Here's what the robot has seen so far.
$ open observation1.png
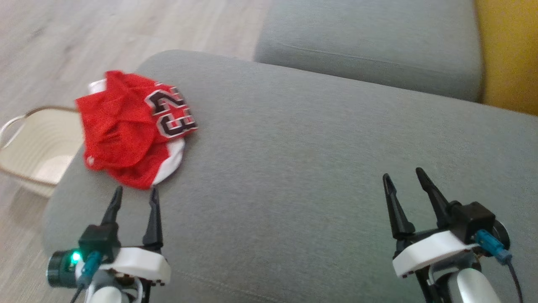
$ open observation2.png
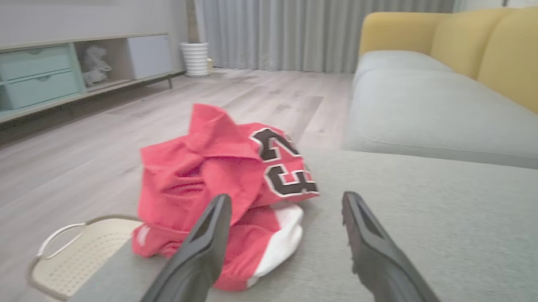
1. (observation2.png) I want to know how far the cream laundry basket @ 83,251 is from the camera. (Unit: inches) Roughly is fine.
about 27 inches
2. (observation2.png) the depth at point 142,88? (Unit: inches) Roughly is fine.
about 117 inches
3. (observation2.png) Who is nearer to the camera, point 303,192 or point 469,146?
point 303,192
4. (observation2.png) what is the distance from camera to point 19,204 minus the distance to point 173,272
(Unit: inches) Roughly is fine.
about 39 inches
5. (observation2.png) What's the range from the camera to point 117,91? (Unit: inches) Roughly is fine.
about 111 inches
